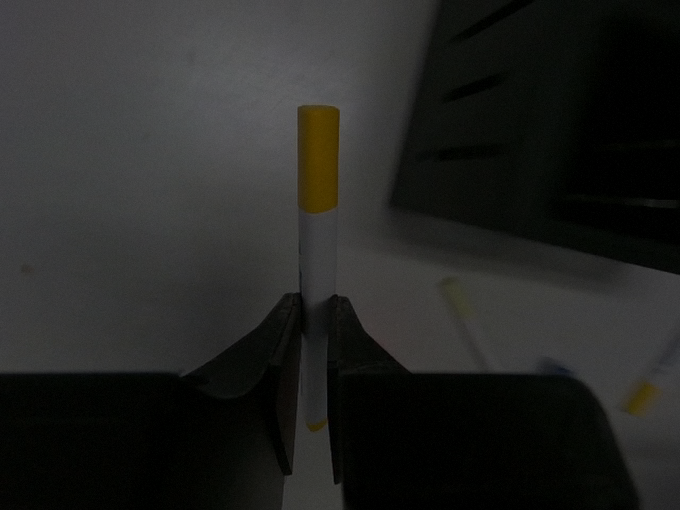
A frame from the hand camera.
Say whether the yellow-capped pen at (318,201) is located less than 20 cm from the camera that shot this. yes
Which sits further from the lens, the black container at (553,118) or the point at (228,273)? point at (228,273)
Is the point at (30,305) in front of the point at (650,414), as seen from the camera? yes
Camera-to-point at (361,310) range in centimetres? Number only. 28.8
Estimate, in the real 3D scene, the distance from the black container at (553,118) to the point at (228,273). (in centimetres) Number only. 19.3
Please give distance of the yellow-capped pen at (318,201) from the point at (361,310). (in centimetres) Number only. 17.4
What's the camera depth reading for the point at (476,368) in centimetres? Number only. 31.9
